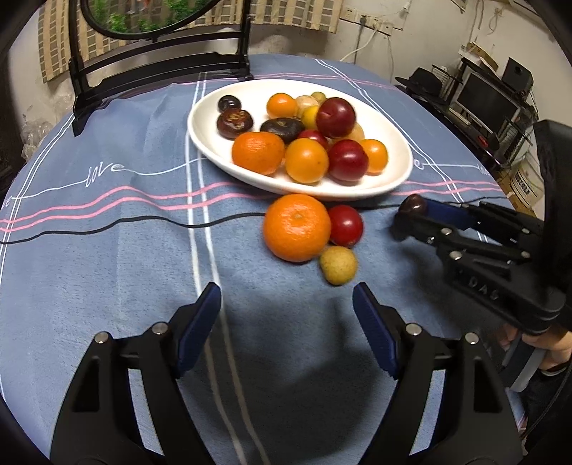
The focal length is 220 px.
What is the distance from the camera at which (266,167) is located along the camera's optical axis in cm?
16.8

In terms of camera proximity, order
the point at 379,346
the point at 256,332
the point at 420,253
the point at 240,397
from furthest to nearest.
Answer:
the point at 420,253, the point at 256,332, the point at 240,397, the point at 379,346

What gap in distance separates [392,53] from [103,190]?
1435 millimetres

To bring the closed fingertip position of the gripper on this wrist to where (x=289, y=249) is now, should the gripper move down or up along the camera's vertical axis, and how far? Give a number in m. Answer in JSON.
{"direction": "up", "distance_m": 0.021}

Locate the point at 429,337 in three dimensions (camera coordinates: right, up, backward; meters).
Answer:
(0.056, -0.043, -0.064)

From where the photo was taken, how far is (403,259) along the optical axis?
0.167 m

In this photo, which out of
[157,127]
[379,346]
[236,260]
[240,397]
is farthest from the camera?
[157,127]

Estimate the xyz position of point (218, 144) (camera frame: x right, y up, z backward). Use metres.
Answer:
(-0.068, 0.083, -0.204)

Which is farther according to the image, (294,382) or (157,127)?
(157,127)

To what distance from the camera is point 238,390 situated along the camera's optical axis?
9.8 cm

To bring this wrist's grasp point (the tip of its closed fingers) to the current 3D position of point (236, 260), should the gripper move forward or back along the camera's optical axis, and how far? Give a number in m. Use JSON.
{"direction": "forward", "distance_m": 0.020}

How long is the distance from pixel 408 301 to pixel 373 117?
249 millimetres

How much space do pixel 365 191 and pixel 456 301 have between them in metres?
0.134

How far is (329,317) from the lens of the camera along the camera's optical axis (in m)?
0.134

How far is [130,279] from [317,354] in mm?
136

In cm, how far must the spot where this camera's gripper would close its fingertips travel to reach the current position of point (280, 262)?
2.4

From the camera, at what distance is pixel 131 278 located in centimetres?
12.4

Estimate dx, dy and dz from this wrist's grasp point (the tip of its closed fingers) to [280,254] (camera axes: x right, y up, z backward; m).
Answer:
(-0.003, 0.017, -0.010)

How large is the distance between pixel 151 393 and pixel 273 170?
0.545ft

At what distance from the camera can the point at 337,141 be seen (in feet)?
0.641

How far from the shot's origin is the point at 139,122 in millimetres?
233

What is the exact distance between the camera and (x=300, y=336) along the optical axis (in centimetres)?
12.5

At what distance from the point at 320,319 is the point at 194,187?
148mm

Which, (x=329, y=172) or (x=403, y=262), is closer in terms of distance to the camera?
(x=403, y=262)

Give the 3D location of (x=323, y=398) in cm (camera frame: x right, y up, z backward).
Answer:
(2.3, -10.2, -10.0)

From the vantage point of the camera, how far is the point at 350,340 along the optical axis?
12.6 cm
